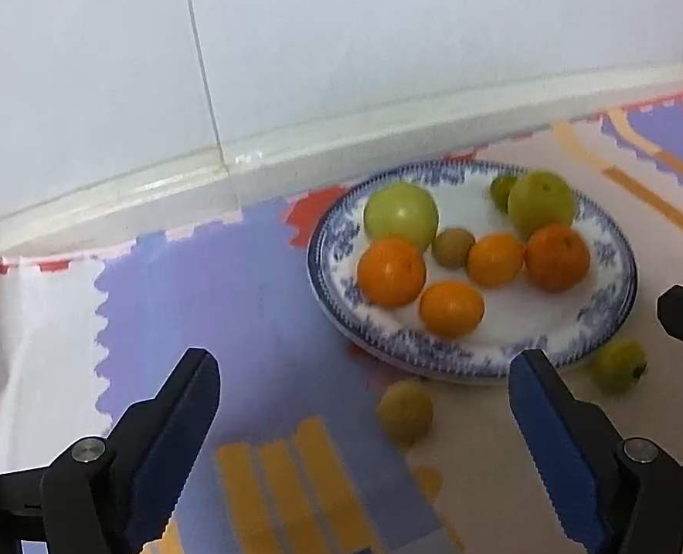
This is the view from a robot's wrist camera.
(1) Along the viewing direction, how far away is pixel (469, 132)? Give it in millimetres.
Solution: It's roughly 398 mm from the lens.
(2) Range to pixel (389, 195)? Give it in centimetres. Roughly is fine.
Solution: I'd say 29 cm.
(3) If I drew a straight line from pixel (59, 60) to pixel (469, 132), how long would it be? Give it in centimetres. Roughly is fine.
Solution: About 34 cm, straight-line.
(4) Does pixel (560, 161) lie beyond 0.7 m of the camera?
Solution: No
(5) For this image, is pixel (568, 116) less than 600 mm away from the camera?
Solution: Yes
